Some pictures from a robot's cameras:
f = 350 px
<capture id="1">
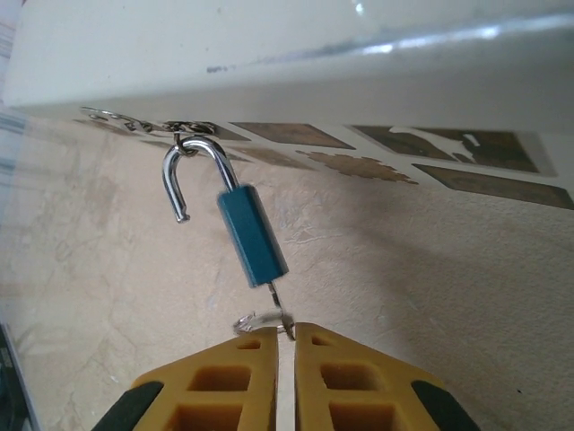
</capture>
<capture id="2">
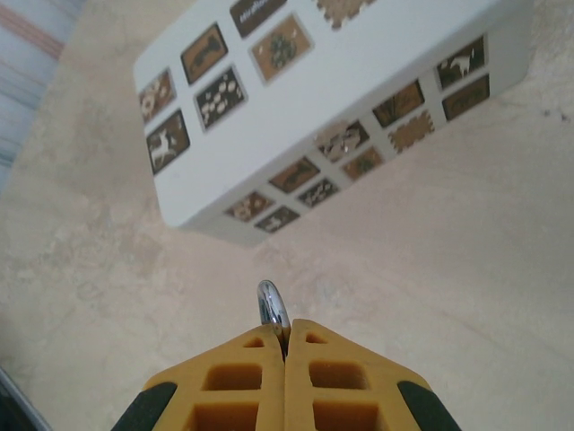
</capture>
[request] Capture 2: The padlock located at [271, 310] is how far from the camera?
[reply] The padlock located at [271, 310] sits about 94 mm away.
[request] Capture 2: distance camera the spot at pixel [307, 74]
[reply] 201 mm.
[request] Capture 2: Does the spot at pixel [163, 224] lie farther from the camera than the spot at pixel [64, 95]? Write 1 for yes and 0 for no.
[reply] 0
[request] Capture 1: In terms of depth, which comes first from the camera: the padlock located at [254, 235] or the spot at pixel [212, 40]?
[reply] The spot at pixel [212, 40] is closest.
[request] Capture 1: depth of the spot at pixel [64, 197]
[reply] It's about 359 mm away.
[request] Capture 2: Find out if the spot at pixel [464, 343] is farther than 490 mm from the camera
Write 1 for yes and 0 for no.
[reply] 0
